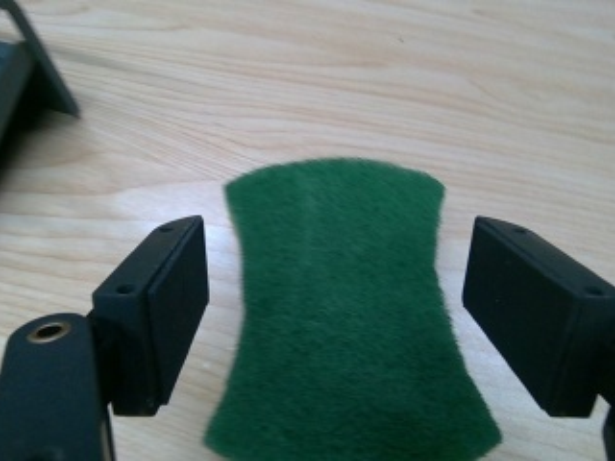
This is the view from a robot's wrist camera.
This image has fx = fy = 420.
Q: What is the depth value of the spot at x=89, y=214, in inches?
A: Approximately 6.7 in.
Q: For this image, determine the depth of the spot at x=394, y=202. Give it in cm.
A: Approximately 16.1 cm.
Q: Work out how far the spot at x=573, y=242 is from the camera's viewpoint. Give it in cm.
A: Approximately 16.5 cm.
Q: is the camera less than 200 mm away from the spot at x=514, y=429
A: Yes.
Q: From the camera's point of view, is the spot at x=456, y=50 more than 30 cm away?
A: No.
